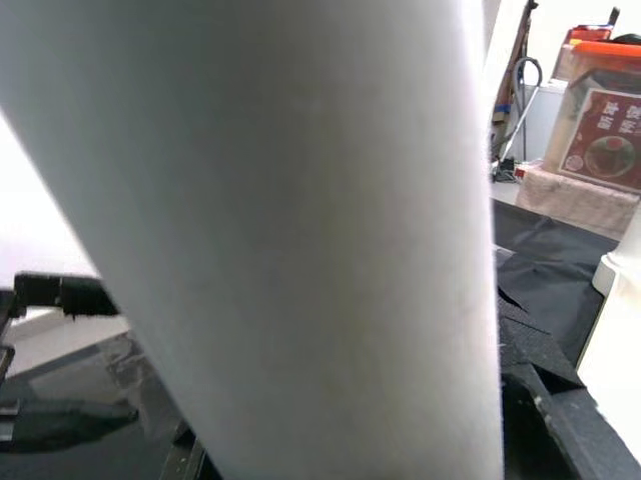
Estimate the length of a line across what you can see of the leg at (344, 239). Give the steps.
Real span ≈ 5.6 cm
Endpoints: (78, 239), (492, 239)
Span in the image = 492 - 78 = 414 px
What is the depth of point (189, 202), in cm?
4.4
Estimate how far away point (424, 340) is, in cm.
5.4
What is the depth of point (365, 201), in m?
0.045
